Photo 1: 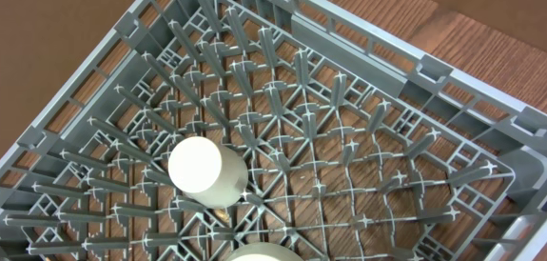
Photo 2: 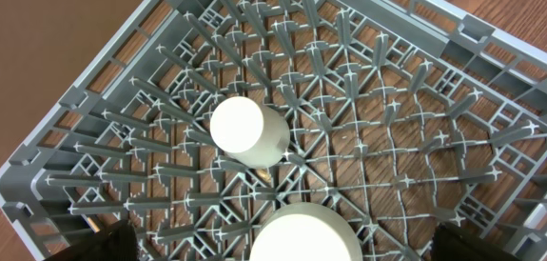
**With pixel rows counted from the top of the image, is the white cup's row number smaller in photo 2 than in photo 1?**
yes

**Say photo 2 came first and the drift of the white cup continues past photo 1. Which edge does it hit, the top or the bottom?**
the bottom

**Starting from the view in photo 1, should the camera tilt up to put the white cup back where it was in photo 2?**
no

